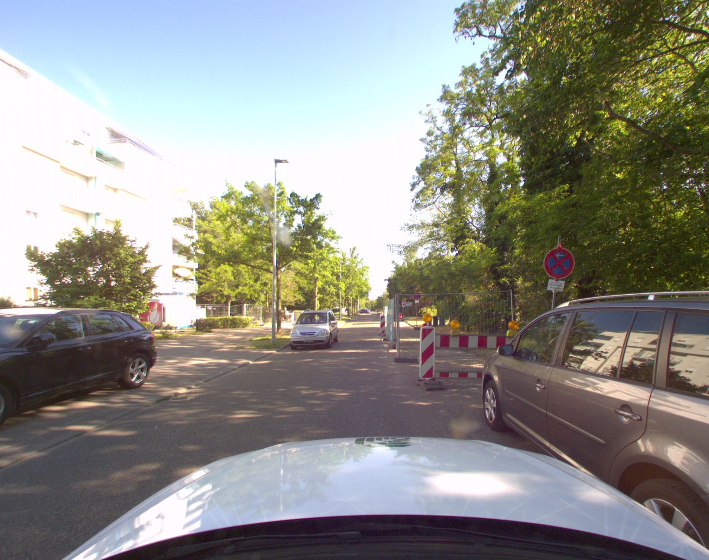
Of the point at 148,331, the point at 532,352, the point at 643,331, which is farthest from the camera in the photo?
the point at 148,331

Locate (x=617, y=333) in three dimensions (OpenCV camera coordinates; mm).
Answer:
(1798, 362, 2184)

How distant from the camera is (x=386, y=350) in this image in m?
12.6

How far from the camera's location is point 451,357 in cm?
1058

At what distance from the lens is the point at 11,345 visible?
16.6 feet

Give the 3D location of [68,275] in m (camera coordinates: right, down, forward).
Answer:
(-12.71, -0.11, 16.23)

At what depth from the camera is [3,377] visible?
15.9 ft

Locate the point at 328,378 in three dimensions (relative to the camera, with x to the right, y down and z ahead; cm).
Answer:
(-58, 221, 764)

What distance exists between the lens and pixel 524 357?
341cm

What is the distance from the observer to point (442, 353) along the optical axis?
1172 cm

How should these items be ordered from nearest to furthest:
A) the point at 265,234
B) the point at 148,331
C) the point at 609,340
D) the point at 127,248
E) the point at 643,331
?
the point at 643,331 → the point at 609,340 → the point at 148,331 → the point at 127,248 → the point at 265,234

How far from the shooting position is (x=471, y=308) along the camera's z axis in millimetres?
14496

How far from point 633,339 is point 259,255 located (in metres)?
19.5

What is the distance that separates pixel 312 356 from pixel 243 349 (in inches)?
151

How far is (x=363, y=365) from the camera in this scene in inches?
361

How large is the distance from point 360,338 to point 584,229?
42.7 ft

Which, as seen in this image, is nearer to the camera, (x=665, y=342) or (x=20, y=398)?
(x=665, y=342)

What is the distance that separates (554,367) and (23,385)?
684cm

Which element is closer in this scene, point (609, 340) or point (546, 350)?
point (609, 340)

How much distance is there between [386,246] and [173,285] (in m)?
22.9

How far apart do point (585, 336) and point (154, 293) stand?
18.4 m

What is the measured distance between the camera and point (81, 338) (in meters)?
5.99

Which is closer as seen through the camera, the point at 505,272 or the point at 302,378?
the point at 302,378
